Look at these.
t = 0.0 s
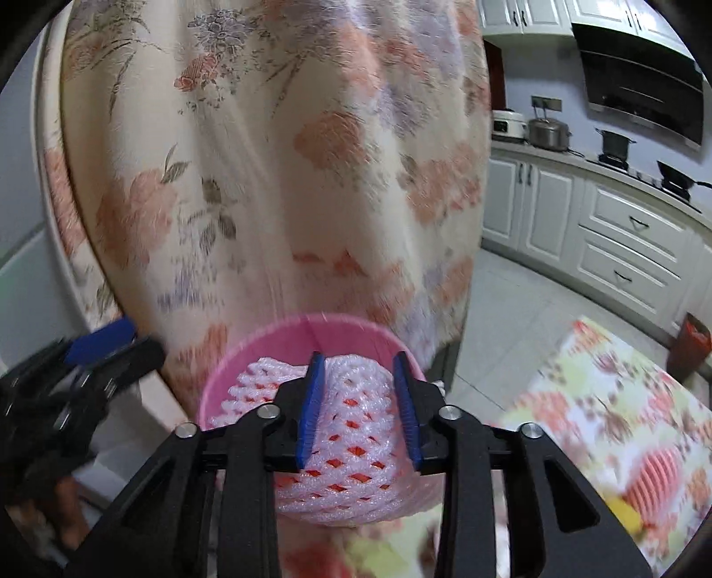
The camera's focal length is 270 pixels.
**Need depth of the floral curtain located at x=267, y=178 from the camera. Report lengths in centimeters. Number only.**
27.7

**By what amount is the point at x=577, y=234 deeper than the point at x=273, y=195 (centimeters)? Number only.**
87.6

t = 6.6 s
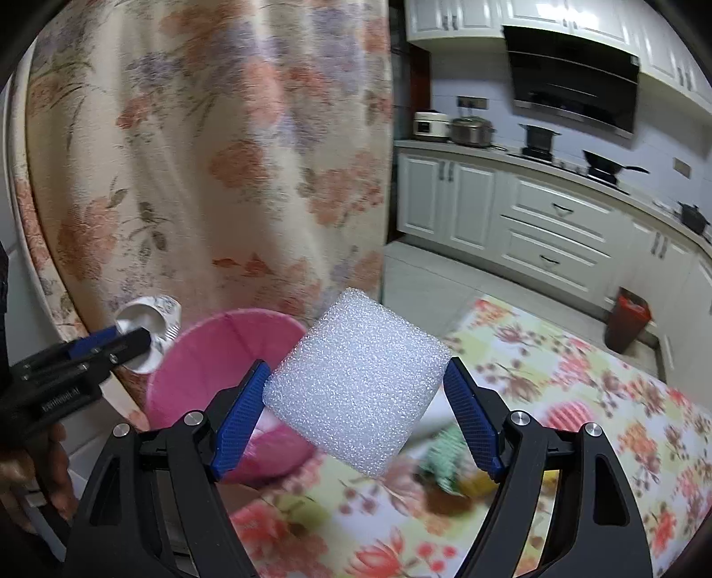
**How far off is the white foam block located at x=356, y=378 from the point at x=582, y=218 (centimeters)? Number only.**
163.5

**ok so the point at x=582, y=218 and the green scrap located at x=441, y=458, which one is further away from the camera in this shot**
point at x=582, y=218

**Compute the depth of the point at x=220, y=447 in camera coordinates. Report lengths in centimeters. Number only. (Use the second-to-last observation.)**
6.6

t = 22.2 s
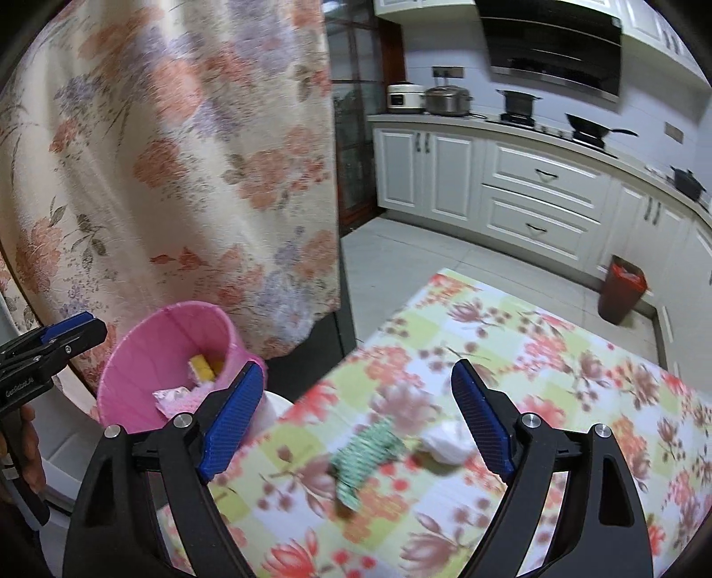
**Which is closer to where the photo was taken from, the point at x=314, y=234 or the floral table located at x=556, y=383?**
floral table located at x=556, y=383

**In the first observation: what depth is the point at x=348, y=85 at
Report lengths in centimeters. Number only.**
22.8

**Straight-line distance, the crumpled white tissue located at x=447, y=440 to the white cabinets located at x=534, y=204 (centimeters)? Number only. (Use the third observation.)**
148.5

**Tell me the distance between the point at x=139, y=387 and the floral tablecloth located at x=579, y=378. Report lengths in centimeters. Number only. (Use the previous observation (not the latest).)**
66.4

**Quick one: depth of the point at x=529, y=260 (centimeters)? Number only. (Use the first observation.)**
154.3

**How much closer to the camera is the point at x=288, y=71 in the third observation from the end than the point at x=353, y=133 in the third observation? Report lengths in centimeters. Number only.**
158.7

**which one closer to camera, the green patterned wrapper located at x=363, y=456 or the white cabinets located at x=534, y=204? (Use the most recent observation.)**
green patterned wrapper

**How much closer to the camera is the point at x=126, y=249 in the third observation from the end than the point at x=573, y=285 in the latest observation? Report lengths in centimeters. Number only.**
108.1

